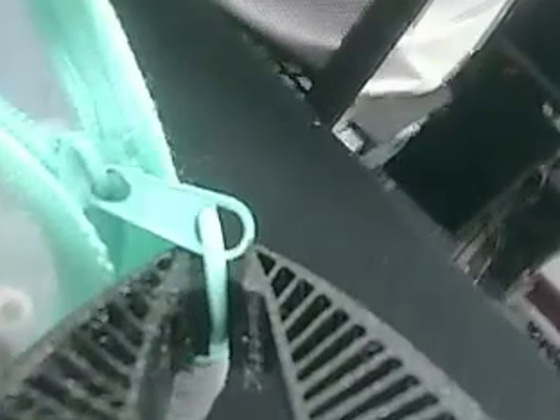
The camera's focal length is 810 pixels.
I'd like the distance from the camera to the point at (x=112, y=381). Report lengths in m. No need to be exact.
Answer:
0.10
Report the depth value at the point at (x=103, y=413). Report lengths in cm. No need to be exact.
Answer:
10
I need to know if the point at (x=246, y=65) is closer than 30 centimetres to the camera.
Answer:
no
